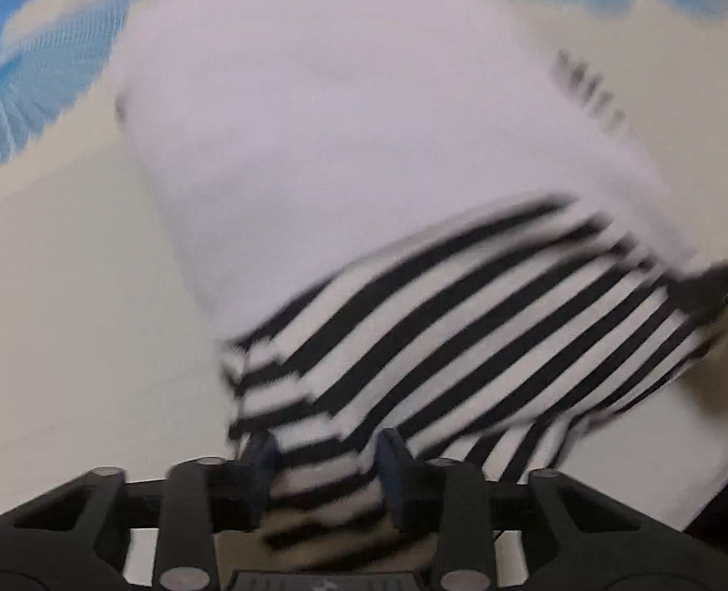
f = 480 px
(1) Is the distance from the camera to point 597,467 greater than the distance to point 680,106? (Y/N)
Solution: N
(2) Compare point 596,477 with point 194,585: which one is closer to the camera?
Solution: point 194,585
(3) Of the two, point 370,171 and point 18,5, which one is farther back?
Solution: point 18,5
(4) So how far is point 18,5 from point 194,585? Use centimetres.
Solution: 55.8 cm
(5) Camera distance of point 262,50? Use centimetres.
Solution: 19.5 cm
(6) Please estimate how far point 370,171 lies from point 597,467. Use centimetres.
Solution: 16.6 cm
